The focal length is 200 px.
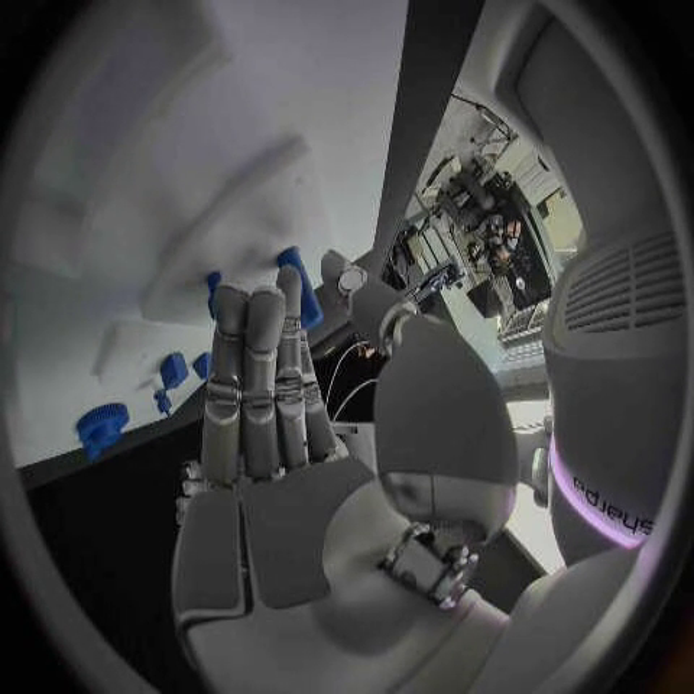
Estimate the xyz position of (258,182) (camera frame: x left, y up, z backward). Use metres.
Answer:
(0.037, 0.057, -0.069)

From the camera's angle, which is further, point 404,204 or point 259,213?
point 404,204

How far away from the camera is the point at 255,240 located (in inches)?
3.82

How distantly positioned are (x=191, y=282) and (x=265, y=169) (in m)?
0.063

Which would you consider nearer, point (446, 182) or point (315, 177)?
point (315, 177)

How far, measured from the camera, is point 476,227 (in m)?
1.822

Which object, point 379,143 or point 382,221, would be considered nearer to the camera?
point 379,143

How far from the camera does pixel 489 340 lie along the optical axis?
2574mm

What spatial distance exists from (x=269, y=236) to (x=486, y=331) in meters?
3.408

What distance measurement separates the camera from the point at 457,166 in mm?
1401

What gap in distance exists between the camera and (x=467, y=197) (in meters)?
1.697

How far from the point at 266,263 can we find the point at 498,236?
256.8cm

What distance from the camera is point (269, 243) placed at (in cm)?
10.7

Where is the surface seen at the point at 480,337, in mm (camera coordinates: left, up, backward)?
(-2230, 110, -2661)

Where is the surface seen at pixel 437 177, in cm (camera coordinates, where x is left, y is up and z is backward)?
(-89.9, 128.0, -144.3)

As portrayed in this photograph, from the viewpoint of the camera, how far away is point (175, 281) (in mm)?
76

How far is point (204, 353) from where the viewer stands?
0.515 ft

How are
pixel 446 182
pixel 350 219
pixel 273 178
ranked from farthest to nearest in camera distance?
pixel 446 182 > pixel 350 219 > pixel 273 178

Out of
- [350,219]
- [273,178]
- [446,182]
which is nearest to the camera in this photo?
[273,178]

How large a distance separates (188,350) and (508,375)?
11.619ft

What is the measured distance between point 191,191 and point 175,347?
0.111m

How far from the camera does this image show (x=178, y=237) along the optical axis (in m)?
0.061
